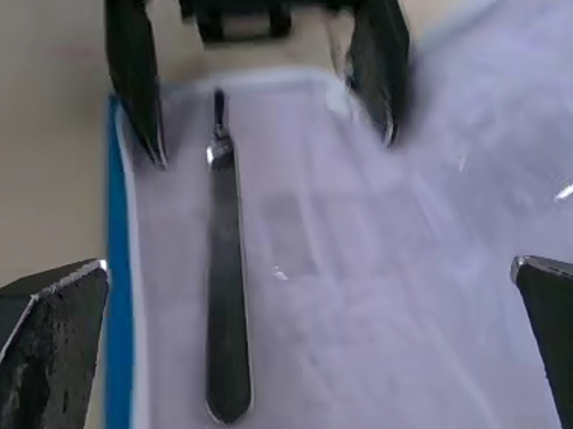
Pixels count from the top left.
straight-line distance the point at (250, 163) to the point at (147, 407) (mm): 89
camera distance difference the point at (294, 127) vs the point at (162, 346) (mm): 60
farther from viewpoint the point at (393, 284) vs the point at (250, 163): point at (250, 163)
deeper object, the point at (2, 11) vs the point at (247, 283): point at (2, 11)
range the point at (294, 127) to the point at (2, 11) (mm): 160
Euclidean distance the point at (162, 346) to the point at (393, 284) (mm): 65
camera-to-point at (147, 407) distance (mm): 141
